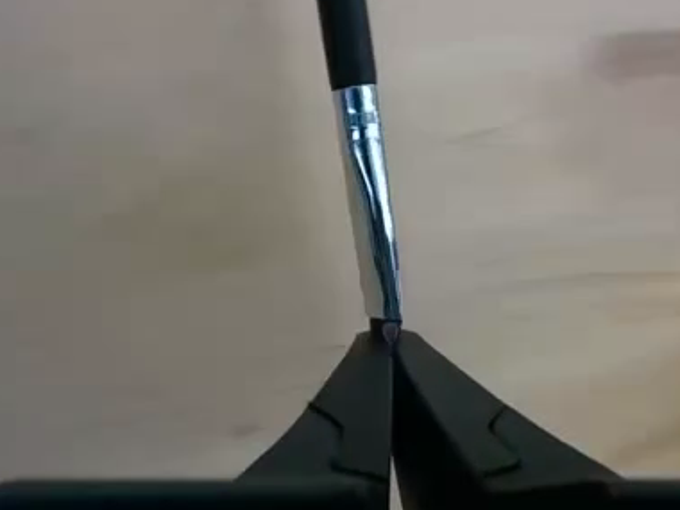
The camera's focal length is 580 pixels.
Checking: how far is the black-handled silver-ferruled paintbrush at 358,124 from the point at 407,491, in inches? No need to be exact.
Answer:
2 in.
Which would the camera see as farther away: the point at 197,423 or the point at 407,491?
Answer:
The point at 197,423.
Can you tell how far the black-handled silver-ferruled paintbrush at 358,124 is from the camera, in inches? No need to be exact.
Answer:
4 in.
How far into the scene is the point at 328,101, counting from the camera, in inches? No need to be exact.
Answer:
5 in.
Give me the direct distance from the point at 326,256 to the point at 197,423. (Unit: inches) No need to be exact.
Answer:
2 in.
